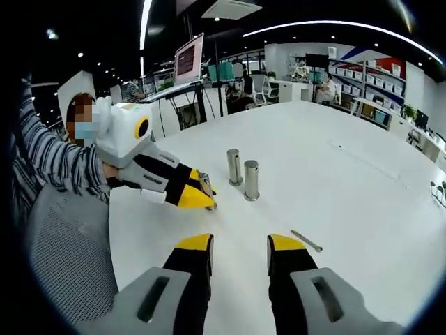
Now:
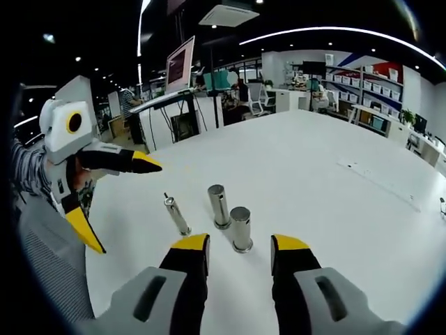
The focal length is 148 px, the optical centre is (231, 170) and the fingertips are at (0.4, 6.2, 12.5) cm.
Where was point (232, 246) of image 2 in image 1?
[244, 196]
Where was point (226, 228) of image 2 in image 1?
[238, 185]
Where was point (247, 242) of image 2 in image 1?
[256, 192]
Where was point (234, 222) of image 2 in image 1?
[246, 172]
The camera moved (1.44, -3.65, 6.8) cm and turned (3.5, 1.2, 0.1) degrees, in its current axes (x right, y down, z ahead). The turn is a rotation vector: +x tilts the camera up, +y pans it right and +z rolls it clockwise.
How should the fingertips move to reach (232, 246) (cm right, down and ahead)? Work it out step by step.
Match in image 1: (244, 196)
Lens distortion: too large to triangulate
Depth: about 17.0 cm
Right of the camera: about 0.1 cm
Down from the camera: about 9.5 cm
From the fingertips = (right, down, depth) - fingertips = (0.1, 9.5, 17.0) - (0.4, 6.2, 12.5) = (-0.3, 3.3, 4.5) cm
Between the fingers? no
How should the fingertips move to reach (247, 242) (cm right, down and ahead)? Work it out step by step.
Match in image 1: (256, 192)
Lens distortion: too large to triangulate
Depth: about 15.3 cm
Right of the camera: about 1.8 cm
Down from the camera: about 8.1 cm
From the fingertips = (right, down, depth) - fingertips = (1.8, 8.1, 15.3) - (0.4, 6.2, 12.5) = (1.4, 1.9, 2.8) cm
Between the fingers? no
